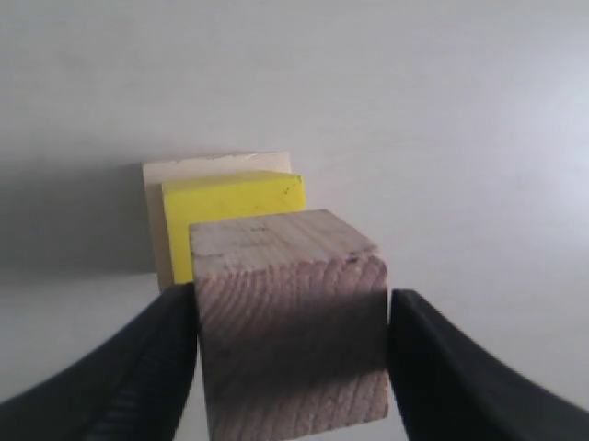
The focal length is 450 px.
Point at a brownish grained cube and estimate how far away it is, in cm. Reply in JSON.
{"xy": [291, 285], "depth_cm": 10.3}
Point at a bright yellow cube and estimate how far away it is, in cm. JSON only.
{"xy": [252, 193], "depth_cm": 19.1}
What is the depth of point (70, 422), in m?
0.063
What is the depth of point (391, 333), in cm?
11.3
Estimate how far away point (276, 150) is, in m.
0.332
